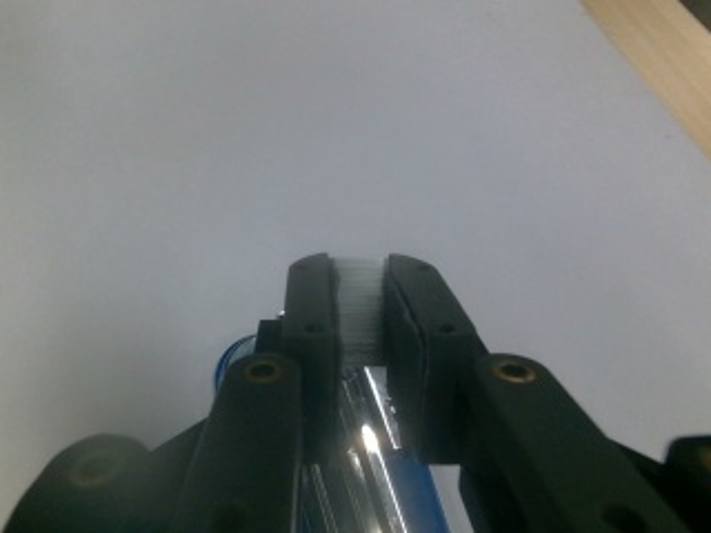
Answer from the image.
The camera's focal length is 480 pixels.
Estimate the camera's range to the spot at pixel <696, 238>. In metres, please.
0.21 meters
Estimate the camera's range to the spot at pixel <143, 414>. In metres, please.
0.15 meters
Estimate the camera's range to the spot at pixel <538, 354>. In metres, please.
0.18 meters
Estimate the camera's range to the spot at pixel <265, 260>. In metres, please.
0.18 meters
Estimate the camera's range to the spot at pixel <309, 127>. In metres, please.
0.21 meters
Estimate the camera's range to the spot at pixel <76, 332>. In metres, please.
0.16 meters
